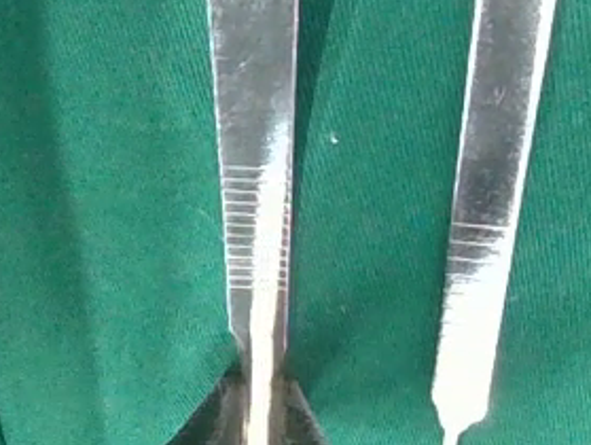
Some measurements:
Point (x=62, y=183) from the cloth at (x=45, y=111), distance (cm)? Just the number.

1.2

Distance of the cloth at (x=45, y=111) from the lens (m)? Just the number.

0.122

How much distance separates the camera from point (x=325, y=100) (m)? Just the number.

0.114

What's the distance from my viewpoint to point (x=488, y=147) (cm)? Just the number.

11.4

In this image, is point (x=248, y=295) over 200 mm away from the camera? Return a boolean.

False

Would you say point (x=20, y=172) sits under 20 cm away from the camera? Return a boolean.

True

